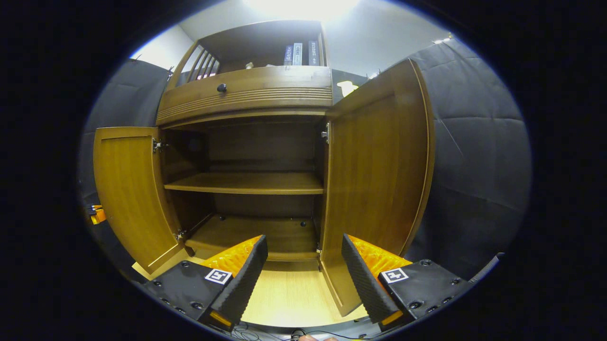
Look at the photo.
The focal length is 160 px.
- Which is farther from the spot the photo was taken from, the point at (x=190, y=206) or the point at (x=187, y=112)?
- the point at (x=190, y=206)
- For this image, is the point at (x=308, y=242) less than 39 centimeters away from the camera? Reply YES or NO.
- NO
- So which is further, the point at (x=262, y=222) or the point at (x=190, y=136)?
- the point at (x=262, y=222)
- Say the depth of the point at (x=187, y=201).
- approximately 46.2 centimeters
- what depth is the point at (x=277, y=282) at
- approximately 35.0 centimeters
